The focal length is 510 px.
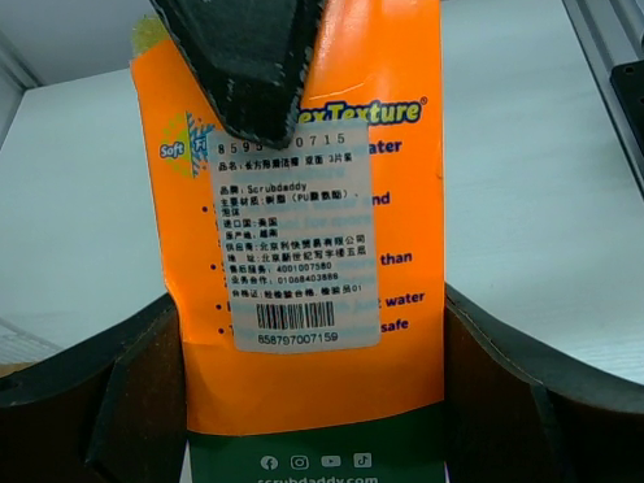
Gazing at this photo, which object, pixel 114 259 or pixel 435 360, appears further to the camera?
pixel 114 259

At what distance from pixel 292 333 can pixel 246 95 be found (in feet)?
0.170

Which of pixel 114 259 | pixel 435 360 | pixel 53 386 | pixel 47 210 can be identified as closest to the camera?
pixel 53 386

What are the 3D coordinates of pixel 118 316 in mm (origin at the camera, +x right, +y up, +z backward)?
(-193, -71, -476)

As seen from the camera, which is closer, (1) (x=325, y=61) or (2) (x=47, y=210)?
(1) (x=325, y=61)

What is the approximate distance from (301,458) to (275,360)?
26 millimetres

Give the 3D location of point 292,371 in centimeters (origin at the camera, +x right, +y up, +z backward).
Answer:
(-0.7, -2.9, -11.5)

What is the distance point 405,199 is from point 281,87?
0.035 meters

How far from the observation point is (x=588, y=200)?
1.402 feet

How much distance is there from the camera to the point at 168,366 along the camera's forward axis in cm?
11.2

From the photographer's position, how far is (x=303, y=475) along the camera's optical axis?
123 millimetres

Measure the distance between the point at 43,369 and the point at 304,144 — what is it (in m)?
0.062

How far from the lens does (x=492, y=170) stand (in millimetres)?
463

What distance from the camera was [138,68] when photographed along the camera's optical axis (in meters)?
0.103

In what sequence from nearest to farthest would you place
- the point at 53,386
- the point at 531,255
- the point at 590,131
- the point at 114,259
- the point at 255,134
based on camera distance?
the point at 53,386 → the point at 255,134 → the point at 531,255 → the point at 590,131 → the point at 114,259

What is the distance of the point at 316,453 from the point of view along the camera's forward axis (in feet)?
0.396

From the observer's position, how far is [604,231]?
41.1 cm

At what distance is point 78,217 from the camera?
554 mm

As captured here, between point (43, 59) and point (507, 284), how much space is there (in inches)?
27.34

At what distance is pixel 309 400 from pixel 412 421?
25 millimetres

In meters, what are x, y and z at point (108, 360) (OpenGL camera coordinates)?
(-0.037, -0.021, -0.087)

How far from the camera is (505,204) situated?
44.3 cm

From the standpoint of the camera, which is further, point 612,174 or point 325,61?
point 612,174
